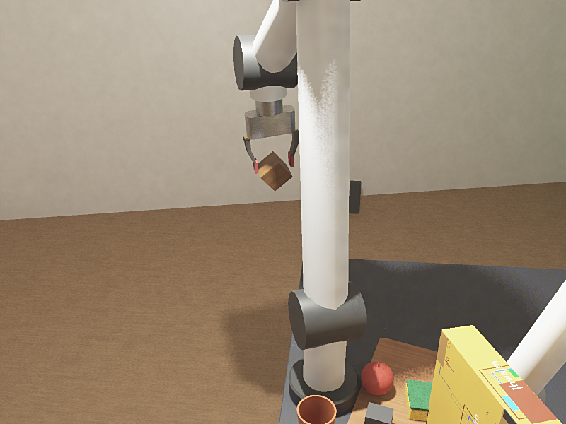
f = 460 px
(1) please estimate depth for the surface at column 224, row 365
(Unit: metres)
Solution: roughly 2.33 meters
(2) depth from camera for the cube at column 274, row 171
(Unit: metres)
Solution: roughly 1.09 meters
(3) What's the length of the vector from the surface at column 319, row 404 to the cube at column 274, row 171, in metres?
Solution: roughly 0.53 meters
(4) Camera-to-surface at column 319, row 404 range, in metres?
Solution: roughly 0.80 meters
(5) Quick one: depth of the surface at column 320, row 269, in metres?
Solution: roughly 0.80 meters
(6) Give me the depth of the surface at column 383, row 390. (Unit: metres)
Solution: roughly 0.90 meters
